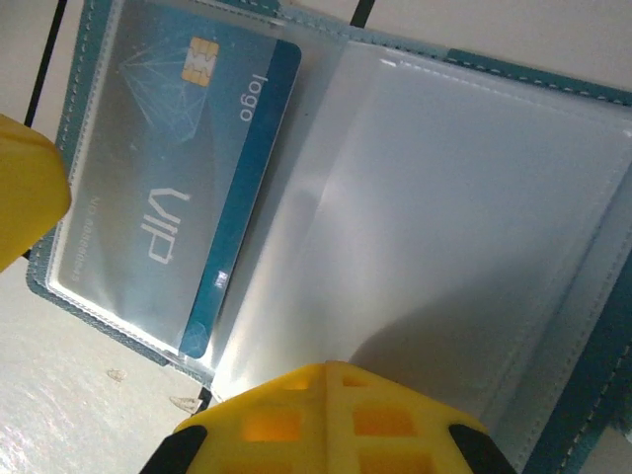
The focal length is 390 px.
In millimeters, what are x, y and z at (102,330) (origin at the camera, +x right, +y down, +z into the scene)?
(-67, 28, 122)

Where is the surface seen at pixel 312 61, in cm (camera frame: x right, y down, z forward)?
(-0.1, -4.2, 9.1)

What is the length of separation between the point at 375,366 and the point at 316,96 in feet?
0.209

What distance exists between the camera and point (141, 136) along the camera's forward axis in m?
0.108

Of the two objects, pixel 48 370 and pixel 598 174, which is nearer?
pixel 598 174

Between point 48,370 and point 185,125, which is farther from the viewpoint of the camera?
point 48,370

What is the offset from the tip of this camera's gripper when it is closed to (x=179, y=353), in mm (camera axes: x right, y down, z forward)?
(-40, -3, 14)

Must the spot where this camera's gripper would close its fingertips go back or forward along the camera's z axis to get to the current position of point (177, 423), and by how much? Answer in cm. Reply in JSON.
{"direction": "forward", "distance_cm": 2.3}

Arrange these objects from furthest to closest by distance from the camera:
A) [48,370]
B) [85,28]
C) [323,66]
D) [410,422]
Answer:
[48,370], [85,28], [323,66], [410,422]

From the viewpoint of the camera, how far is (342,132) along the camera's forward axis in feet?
0.292

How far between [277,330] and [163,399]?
49mm

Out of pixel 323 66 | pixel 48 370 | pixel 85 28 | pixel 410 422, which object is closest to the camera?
pixel 410 422

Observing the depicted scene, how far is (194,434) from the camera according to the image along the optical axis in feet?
0.201

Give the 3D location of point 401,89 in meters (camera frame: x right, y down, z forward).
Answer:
(0.019, -0.033, 0.085)

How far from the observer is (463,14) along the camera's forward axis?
88 mm

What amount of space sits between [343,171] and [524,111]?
0.128 feet

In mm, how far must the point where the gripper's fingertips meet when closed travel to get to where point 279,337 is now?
16

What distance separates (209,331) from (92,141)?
68 mm

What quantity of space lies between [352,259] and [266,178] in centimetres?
2.9

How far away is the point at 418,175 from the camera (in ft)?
0.276

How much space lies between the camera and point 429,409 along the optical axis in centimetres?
6.7

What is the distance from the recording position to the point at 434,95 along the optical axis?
83mm

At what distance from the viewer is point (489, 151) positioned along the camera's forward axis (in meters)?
0.080

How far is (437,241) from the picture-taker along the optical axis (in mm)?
83

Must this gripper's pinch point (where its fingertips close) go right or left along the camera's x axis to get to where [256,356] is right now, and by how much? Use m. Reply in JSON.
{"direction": "left", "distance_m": 0.017}

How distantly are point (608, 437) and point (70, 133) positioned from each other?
0.516ft

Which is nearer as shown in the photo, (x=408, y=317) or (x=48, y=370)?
(x=408, y=317)
